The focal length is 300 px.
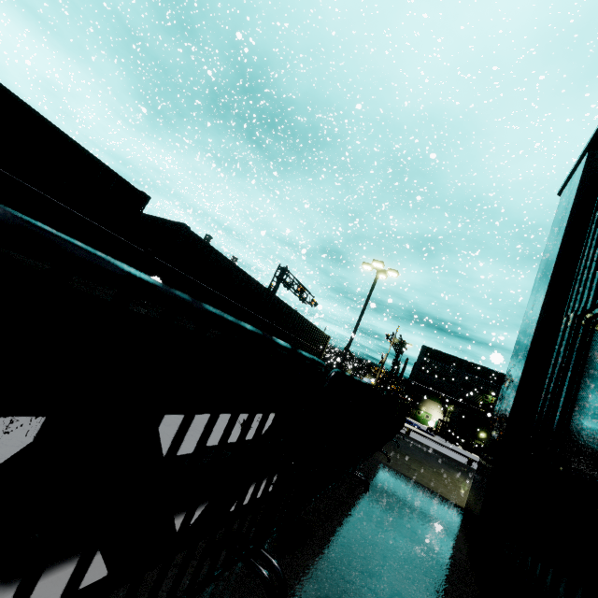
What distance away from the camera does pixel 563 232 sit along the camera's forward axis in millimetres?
3795

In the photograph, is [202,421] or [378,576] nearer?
[378,576]

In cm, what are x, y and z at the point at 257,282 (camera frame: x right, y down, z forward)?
(-143, -56, 1031)

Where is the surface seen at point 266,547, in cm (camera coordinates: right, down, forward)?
(-17, 128, 154)

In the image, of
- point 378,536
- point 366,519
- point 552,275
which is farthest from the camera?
point 552,275

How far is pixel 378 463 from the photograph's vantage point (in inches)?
171

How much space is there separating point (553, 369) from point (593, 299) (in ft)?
2.78

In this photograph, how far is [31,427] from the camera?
13.6 ft

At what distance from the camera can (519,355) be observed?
3836mm

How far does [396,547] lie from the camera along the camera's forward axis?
2.15 meters

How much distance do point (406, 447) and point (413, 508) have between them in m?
4.61

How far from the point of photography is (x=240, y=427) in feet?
28.0

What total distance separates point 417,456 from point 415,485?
9.31 ft

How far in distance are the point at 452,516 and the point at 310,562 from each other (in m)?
2.78

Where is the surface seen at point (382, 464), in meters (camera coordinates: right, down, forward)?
(1.23, 2.44, 4.40)

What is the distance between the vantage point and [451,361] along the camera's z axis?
6084 cm

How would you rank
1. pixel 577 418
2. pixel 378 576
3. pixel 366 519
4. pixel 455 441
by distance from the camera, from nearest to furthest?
pixel 378 576
pixel 366 519
pixel 577 418
pixel 455 441

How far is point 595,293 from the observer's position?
282 centimetres

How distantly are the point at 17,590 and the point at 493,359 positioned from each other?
3.56m

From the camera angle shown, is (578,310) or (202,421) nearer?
(578,310)

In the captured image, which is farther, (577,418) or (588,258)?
(588,258)

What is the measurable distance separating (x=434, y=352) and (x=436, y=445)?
114 ft

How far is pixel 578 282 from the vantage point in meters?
3.35
